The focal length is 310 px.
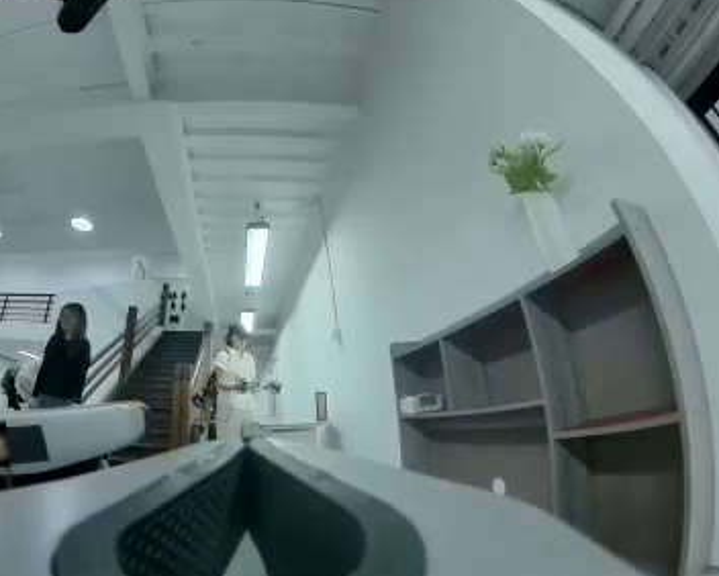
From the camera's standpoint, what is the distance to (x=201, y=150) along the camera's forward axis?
6.424ft

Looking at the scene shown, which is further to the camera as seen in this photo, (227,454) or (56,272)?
(56,272)

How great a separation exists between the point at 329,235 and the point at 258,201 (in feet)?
2.59

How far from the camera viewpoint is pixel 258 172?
7.612 ft

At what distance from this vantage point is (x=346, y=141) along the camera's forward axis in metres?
2.03

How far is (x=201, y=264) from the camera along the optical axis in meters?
3.05

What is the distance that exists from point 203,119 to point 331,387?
221.0cm

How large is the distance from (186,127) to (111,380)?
12.082 ft

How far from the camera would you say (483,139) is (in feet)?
3.00

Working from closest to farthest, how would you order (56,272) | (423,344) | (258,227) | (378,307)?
(423,344), (378,307), (258,227), (56,272)

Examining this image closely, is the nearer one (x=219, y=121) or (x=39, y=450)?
(x=39, y=450)

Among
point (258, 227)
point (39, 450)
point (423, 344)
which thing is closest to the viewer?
point (39, 450)

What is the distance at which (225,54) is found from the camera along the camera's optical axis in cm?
137.6

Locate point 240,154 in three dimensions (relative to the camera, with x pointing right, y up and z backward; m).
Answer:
(-0.857, 1.040, -2.101)

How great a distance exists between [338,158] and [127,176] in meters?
1.85

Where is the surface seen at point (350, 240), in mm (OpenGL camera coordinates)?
(-54, 313, -2034)

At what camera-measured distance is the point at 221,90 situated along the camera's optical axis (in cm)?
151.8

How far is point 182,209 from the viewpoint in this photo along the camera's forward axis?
2213 millimetres

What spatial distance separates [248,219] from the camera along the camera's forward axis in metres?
2.81

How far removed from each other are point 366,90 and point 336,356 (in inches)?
70.65

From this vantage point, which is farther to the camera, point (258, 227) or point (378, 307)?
point (258, 227)

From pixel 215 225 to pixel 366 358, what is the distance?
6.724ft

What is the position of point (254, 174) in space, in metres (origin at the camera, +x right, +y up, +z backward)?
(-0.821, 0.948, -2.332)
